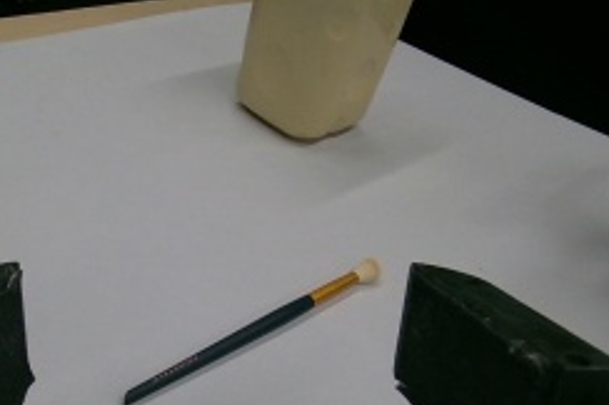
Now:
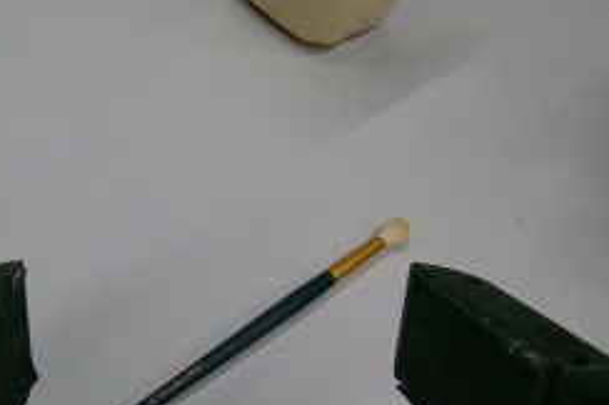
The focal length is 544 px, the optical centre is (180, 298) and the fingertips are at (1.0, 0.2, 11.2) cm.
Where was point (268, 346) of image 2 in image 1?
[256, 350]
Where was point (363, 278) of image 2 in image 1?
[338, 306]
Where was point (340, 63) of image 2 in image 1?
[322, 153]
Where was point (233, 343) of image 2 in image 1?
[228, 342]
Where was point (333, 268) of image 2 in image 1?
[313, 293]
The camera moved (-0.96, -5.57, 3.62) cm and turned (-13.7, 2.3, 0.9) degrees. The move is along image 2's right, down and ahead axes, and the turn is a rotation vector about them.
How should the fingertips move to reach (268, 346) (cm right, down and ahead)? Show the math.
Same point in image 1: (256, 350)
Lens distortion: small
With the camera's turn undone = (256, 350) rotated by (13.7, -2.3, -0.9) degrees = (234, 218)
Disparity in y = 218 − 346 = -128 px
Pixels from centre = 218 − 298 = -80 px
Depth = (focal length × move down − pixels from centre × move ahead) / disparity = (544 × (-5.57) − (-80) × 3.62) / (-128) = (-3030.08 − (-289.6)) / (-128) = -2740.48 / (-128) = 21.4 cm
Right of the camera = (x − centre x) × depth / focal length = (268 − 180) × 21.4 / 544 = 3.5 cm
Down from the camera = (y − centre y) × depth / focal length = (346 − 298) × 21.4 / 544 = 1.9 cm
Offset = (right, down, depth) − fingertips = (3.5, 1.9, 21.4) − (1.0, 0.2, 11.2) = (2.5, 1.7, 10.2) cm
Is that point where the fingertips would close? no
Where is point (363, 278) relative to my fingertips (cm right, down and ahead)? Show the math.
Same point in image 1: (338, 306)
Lens distortion: small
With the camera's turn undone = (338, 306) rotated by (13.7, -2.3, -0.9) degrees = (317, 172)
Disparity in y = 172 − 278 = -106 px
Pixels from centre = 172 − 298 = -126 px
Depth = (focal length × move down − pixels from centre × move ahead) / disparity = (544 × (-5.57) − (-126) × 3.62) / (-106) = (-3030.08 − (-456.12)) / (-106) = -2573.96 / (-106) = 24.3 cm
Right of the camera = (x − centre x) × depth / focal length = (363 − 180) × 24.3 / 544 = 8.2 cm
Down from the camera = (y − centre y) × depth / focal length = (278 − 298) × 24.3 / 544 = -0.9 cm
Offset = (right, down, depth) − fingertips = (8.2, -0.9, 24.3) − (1.0, 0.2, 11.2) = (7.2, -1.1, 13.1) cm
Is that point where the fingertips would close? no
